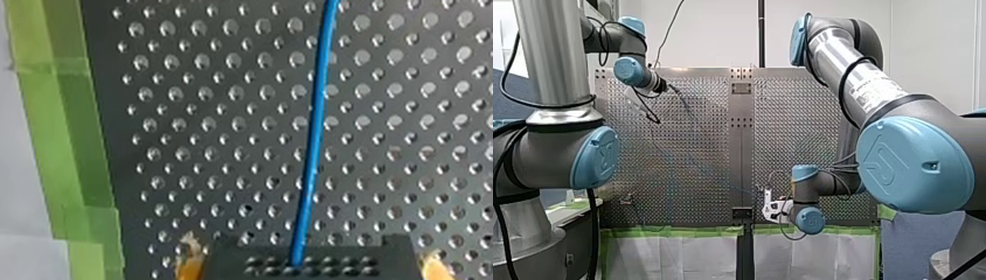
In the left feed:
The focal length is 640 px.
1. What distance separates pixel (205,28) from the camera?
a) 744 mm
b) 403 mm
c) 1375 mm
b
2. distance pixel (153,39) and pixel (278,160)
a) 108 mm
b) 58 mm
a
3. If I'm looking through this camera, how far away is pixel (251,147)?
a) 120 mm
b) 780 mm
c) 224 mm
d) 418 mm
d
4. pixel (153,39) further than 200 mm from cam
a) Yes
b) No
a
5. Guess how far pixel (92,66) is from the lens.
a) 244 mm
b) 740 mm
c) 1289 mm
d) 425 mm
d
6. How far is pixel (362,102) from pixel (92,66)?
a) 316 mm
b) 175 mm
b
